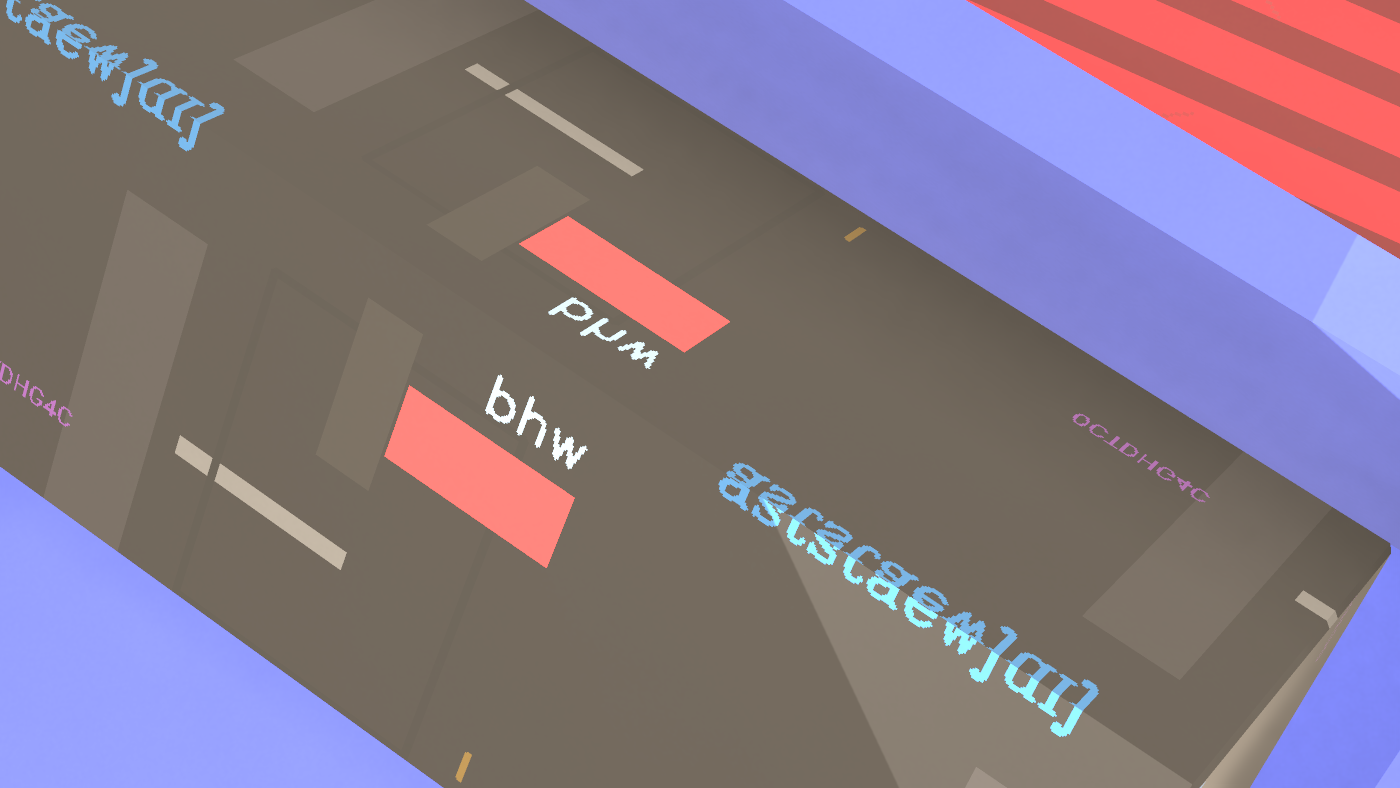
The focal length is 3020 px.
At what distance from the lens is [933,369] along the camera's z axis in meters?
0.405

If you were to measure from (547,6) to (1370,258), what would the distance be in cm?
15.8

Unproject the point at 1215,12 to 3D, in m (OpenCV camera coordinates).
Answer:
(0.084, -0.062, 0.492)

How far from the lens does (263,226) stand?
0.394m

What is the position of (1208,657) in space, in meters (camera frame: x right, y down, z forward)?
(0.063, 0.032, 0.373)

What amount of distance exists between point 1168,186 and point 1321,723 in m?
0.095

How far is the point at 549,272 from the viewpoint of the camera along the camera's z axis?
15.46 inches

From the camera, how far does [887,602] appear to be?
36.4 centimetres

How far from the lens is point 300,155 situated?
15.56 inches

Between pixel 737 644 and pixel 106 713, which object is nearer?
pixel 737 644

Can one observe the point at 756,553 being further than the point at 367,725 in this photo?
No

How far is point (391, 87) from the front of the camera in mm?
417

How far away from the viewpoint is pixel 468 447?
1.278 feet

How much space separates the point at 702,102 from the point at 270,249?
4.49 inches

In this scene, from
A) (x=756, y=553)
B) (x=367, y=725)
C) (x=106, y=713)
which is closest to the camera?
(x=756, y=553)

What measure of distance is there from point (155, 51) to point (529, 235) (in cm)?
5.6

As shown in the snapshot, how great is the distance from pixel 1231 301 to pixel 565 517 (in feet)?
0.317

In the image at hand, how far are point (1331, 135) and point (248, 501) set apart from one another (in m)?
0.186

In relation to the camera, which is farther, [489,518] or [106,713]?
[106,713]

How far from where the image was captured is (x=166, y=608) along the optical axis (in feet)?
1.575

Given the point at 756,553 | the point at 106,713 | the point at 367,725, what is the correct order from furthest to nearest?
the point at 106,713, the point at 367,725, the point at 756,553

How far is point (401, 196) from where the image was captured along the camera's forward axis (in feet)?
1.297

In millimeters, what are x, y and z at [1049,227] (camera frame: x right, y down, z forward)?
(50, -24, 432)
